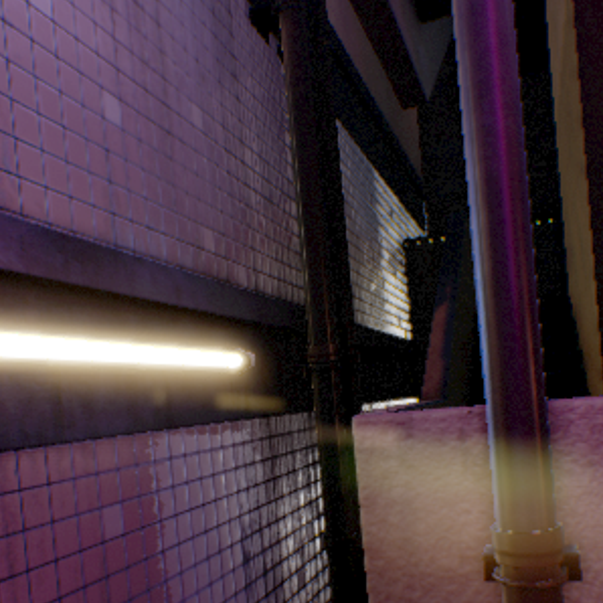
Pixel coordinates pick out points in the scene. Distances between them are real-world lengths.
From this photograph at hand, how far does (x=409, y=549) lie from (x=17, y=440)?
1.64 m

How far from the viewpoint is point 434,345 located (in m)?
5.98

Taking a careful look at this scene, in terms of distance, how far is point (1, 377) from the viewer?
213cm

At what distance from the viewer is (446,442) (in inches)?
105

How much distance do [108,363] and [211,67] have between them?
2.25 metres

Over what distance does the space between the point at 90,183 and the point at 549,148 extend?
10.7 metres

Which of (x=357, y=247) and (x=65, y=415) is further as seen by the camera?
(x=357, y=247)

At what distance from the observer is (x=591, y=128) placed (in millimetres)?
5238

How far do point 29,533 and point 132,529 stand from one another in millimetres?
605

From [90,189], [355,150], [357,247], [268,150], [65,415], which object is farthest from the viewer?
[355,150]

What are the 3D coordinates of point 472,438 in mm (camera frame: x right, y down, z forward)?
(712, 585, 2642)

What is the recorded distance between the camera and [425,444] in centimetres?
270

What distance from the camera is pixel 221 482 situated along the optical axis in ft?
11.4

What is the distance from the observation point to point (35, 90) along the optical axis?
2.62 metres

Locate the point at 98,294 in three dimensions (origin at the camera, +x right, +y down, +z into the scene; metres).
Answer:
(-0.83, 0.00, 2.68)

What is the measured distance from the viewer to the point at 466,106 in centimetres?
242

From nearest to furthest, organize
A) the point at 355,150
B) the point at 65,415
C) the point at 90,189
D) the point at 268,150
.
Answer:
1. the point at 65,415
2. the point at 90,189
3. the point at 268,150
4. the point at 355,150

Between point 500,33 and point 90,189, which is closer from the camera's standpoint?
point 500,33

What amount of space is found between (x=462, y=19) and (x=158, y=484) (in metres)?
2.22

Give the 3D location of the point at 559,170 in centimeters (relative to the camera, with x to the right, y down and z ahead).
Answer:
(315, -149, 838)

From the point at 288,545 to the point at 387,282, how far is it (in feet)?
15.9

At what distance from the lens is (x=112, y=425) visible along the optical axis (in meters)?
2.63

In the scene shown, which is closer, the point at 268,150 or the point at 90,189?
the point at 90,189
